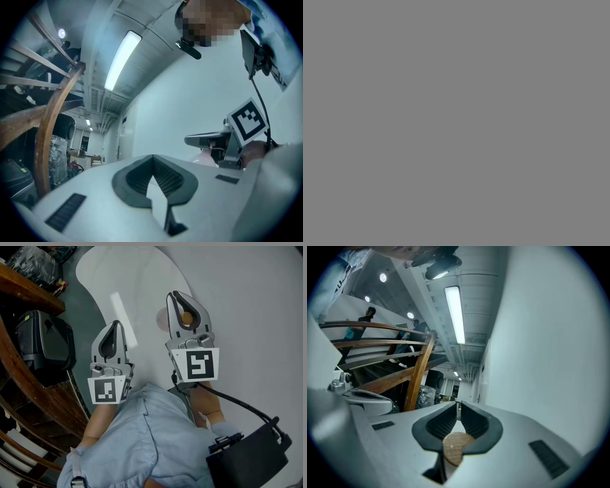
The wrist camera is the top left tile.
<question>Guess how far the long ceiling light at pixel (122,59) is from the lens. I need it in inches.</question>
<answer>24.3</answer>
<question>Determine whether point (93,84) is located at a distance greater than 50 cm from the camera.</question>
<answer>yes</answer>
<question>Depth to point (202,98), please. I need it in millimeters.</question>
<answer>402</answer>
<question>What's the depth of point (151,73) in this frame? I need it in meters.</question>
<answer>0.940</answer>
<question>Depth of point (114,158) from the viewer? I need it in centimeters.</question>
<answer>153.9</answer>
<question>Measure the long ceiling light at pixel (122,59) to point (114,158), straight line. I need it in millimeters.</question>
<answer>1941</answer>
